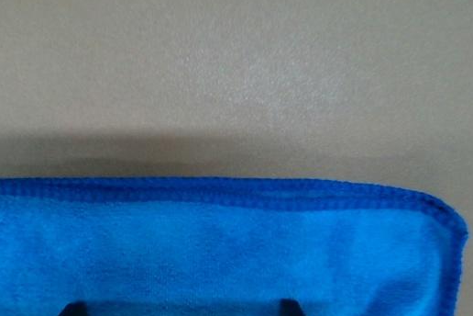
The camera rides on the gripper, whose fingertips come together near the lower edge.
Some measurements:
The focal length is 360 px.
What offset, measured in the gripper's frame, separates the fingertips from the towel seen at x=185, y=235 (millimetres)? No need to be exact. right by 2 millimetres, up by 40 millimetres and back by 16 millimetres
